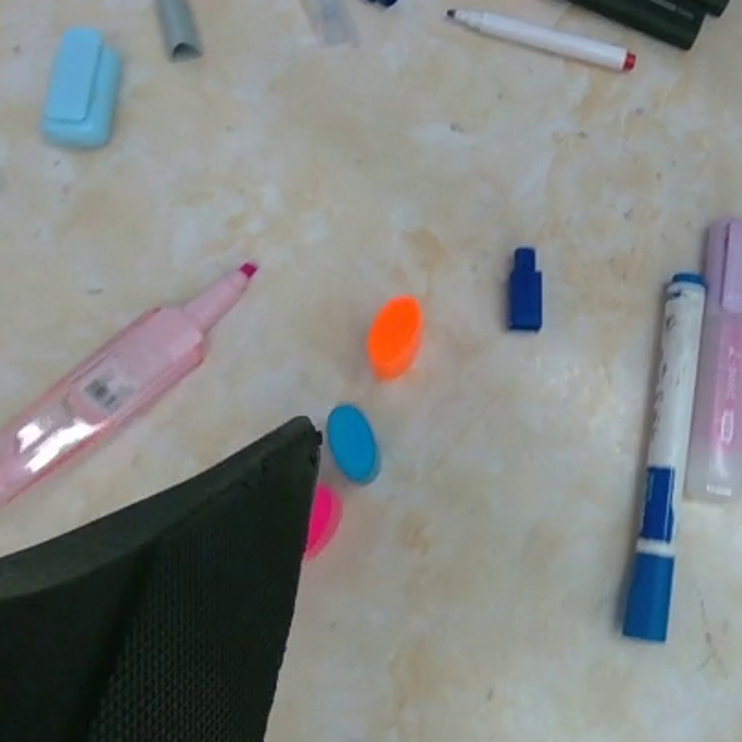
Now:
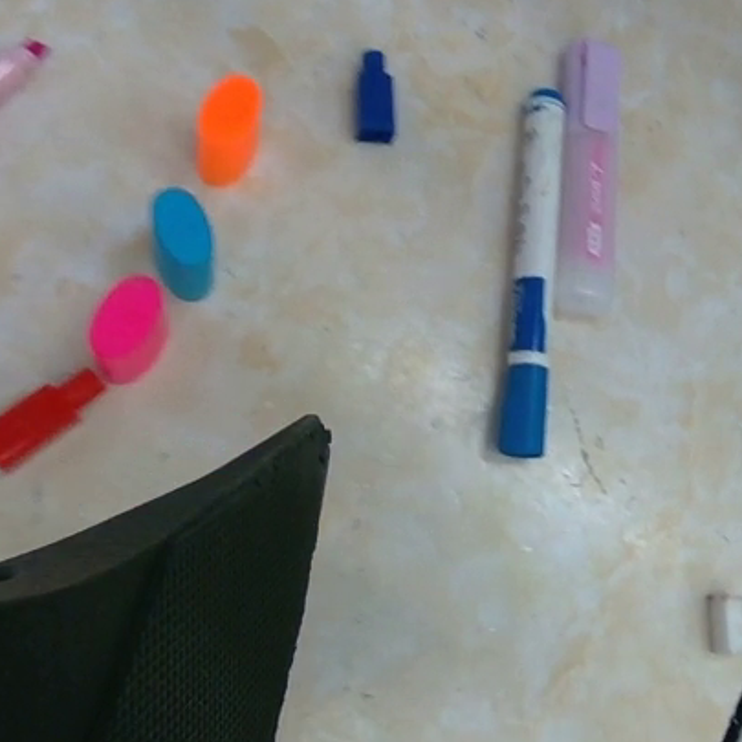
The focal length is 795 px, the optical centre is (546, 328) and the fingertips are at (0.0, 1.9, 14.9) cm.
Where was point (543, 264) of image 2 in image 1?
[674, 454]
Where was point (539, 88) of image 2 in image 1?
[680, 272]
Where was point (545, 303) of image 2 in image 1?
[673, 493]
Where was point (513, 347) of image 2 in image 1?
[642, 535]
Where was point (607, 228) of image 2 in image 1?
[741, 411]
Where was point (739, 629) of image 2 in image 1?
out of view
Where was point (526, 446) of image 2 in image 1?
[650, 632]
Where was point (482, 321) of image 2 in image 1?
[616, 503]
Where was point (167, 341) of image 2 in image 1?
[338, 522]
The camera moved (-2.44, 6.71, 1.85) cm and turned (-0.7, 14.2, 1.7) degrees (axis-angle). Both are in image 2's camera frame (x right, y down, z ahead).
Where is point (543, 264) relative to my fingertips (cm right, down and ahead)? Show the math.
Same point in image 1: (674, 454)
Lens distortion: small
With the camera's turn undone = (674, 454) rotated by (0.7, -14.2, -1.7) degrees = (479, 442)
Shift in y = 442 - 264 = 178 px
Pixels from centre = 442 - 328 = 114 px
Depth = (focal length * move down - pixels from centre * move ahead) / shift = (795 * 6.71 - 114 * 1.85) / 178 = (5334.45 - 210.9) / 178 = 5123.55 / 178 = 28.8 cm
Right of the camera = (x - centre x) * depth / focal length = (543 - 546) * 28.8 / 795 = -0.1 cm
Down from the camera = (y - centre y) * depth / focal length = (264 - 328) * 28.8 / 795 = -2.3 cm
Offset = (right, down, depth) - fingertips = (-0.1, -2.3, 28.8) - (0.0, 1.9, 14.9) = (-0.1, -4.2, 13.9) cm
If I closed now, would that point be between the fingertips? no
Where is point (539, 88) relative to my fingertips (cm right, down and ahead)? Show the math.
Same point in image 1: (680, 272)
Lens distortion: small
With the camera's turn undone = (680, 272) rotated by (0.7, -14.2, -1.7) degrees = (480, 262)
Shift in y = 262 - 88 = 174 px
Pixels from centre = 262 - 328 = -66 px
Depth = (focal length * move down - pixels from centre * move ahead) / shift = (795 * 6.71 - (-66) * 1.85) / 174 = (5334.45 - (-122.1)) / 174 = 5456.55 / 174 = 31.4 cm
Right of the camera = (x - centre x) * depth / focal length = (539 - 546) * 31.4 / 795 = -0.3 cm
Down from the camera = (y - centre y) * depth / focal length = (88 - 328) * 31.4 / 795 = -9.5 cm
Offset = (right, down, depth) - fingertips = (-0.3, -9.5, 31.4) - (0.0, 1.9, 14.9) = (-0.3, -11.4, 16.5) cm
If I closed now, would that point be between the fingertips? no
